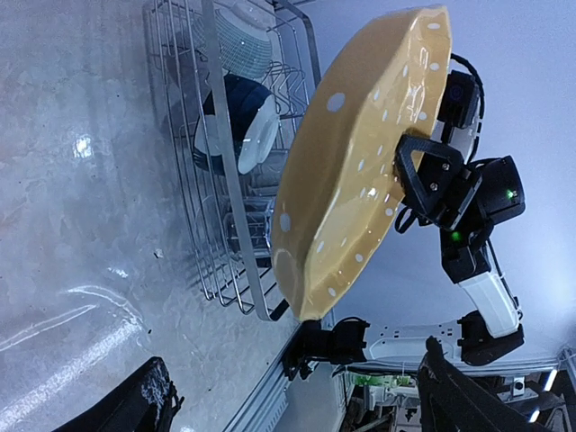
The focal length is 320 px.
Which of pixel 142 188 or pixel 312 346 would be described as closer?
pixel 142 188

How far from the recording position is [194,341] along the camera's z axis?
14.54 inches

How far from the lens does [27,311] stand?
18.4 centimetres

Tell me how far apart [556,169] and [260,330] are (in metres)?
0.714

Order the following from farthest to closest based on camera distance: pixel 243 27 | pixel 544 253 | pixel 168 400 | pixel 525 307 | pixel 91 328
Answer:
pixel 525 307 > pixel 544 253 > pixel 243 27 > pixel 91 328 > pixel 168 400

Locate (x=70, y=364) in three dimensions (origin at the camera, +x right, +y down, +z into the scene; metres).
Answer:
(-0.192, 0.130, 0.212)

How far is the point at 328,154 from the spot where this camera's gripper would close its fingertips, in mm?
71

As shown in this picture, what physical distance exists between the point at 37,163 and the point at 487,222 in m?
0.442

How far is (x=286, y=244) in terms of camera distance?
0.114 metres

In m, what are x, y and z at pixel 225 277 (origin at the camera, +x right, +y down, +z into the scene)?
(-0.090, 0.086, 0.438)

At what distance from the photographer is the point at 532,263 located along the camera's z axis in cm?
60.5

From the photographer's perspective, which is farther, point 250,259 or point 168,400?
point 250,259

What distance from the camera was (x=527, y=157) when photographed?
0.555 m

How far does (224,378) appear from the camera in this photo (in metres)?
0.415

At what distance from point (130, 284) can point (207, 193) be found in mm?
166

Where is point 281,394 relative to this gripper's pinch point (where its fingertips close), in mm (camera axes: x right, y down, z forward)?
(-17, 303, 471)

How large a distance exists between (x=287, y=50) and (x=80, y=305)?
1.891 ft

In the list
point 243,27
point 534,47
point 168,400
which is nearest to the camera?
point 168,400

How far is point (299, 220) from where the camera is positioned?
0.108 metres

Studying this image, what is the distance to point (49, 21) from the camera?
189mm

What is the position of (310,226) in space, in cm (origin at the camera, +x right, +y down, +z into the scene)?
(0.7, 0.3, 10.4)

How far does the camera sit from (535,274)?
607mm

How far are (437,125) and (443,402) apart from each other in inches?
10.94

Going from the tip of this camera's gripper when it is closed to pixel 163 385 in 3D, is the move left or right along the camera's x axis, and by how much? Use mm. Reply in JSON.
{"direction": "left", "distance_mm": 42}

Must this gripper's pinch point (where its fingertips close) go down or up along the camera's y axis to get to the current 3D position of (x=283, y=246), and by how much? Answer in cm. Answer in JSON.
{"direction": "up", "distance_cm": 4.0}

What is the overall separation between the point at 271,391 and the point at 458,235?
0.434 metres

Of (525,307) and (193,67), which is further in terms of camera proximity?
(525,307)
